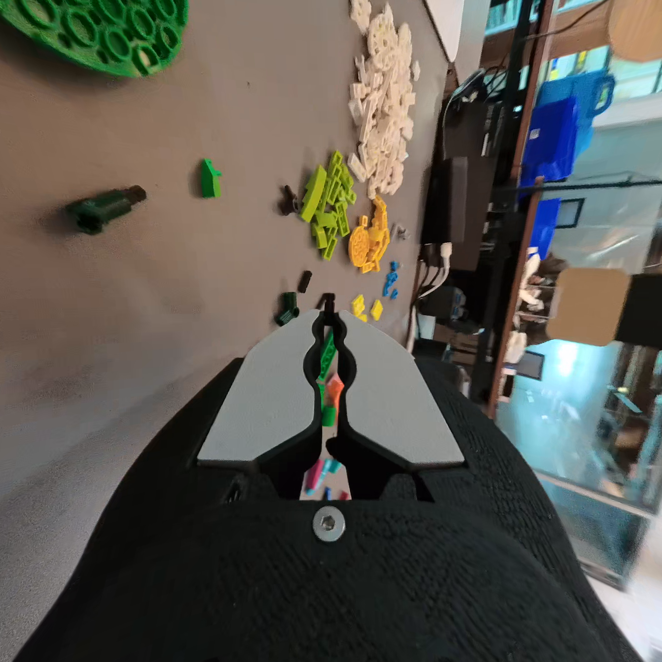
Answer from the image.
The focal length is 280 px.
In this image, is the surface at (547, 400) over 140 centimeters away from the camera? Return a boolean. true
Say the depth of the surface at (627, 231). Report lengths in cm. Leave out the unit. 275.1
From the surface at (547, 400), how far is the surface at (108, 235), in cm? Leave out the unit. 413.6
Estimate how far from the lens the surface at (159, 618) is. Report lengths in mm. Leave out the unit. 40
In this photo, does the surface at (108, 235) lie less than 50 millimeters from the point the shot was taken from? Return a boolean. false
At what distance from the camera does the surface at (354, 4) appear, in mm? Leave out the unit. 173
